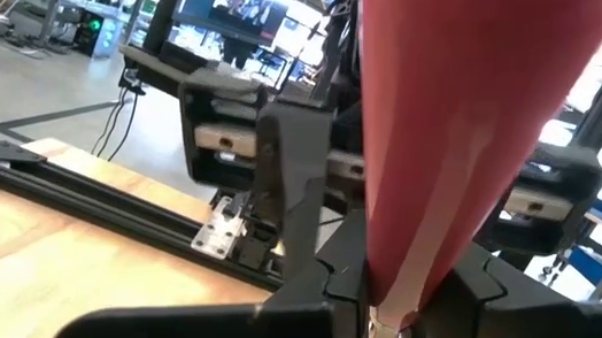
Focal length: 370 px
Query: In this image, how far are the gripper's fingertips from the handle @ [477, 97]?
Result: 70 millimetres
